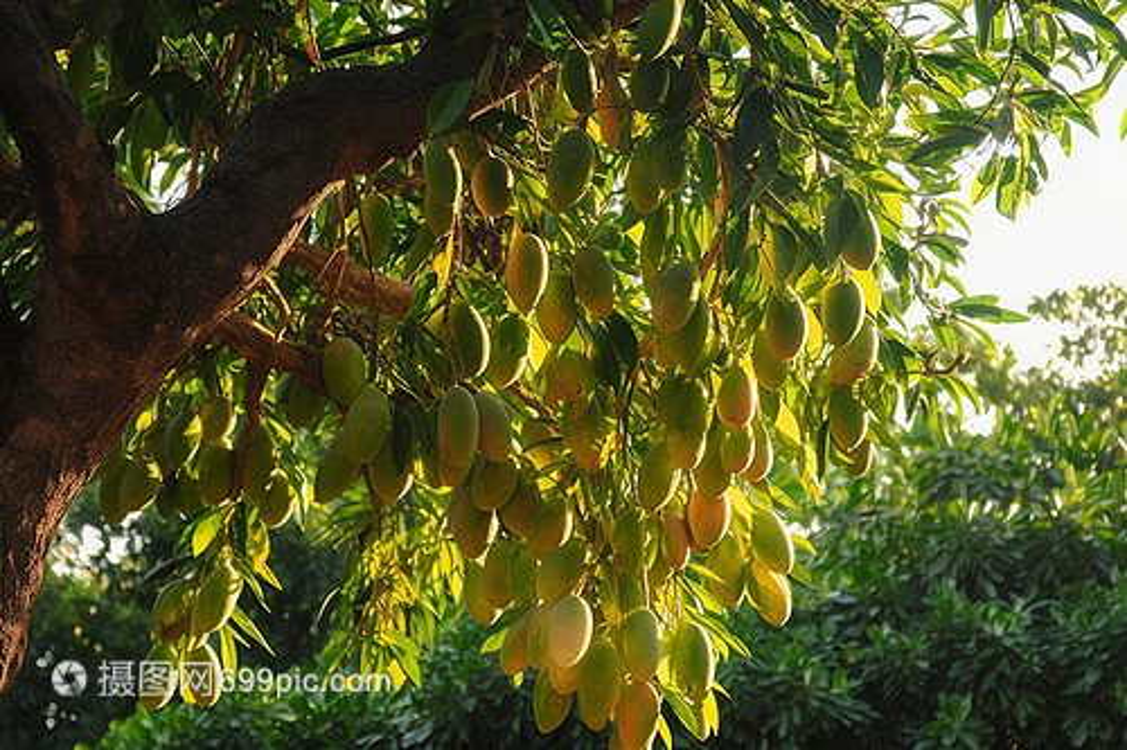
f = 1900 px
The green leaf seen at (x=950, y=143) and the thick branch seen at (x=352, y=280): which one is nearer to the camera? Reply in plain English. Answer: Checking the green leaf seen at (x=950, y=143) against the thick branch seen at (x=352, y=280), the one with less depth is the green leaf.
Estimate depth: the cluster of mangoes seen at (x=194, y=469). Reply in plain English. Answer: Measured from the camera, the cluster of mangoes seen at (x=194, y=469) is 3.26 m away.
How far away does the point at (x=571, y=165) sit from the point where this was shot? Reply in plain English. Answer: In camera coordinates, the point at (x=571, y=165) has a depth of 2.43 m.
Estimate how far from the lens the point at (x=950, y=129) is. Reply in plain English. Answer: The point at (x=950, y=129) sits 2.65 m from the camera.
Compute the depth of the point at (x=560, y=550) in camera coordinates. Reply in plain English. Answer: The depth of the point at (x=560, y=550) is 2.44 m.
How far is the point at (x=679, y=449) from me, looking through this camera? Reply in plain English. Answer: The image puts the point at (x=679, y=449) at a depth of 2.37 m.
